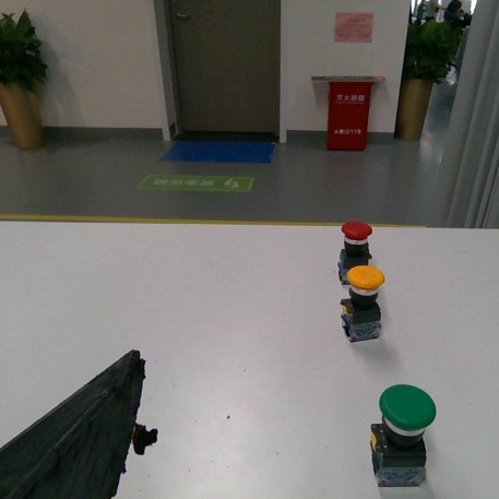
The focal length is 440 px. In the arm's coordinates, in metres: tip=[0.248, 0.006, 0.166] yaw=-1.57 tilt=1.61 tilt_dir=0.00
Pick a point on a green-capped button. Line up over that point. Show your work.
Green-capped button: pixel (403, 435)
Spot straight below the gripper: below the image
Error right in the image ≈ 0.067 m
Error up in the image ≈ 0.124 m
Image right, in the arm's axes = (cos(yaw), sin(yaw)) = (cos(-1.57), sin(-1.57)) = (0.001, -1.000)
Image up, in the arm's axes = (-sin(yaw), cos(yaw)) = (1.000, 0.001)
Move = error right × image right + error up × image up = 0.067 × (0.001, -1.000) + 0.124 × (1.000, 0.001) = (0.124, -0.067) m
Goal = tip + move = (0.248, 0.006) + (0.124, -0.067) = (0.372, -0.061) m
Distance to move = √(0.124² + (-0.067)²) = 0.141 m
Lined up before moving (within 0.02 m)? 0.141 ≥ 0.02, so no
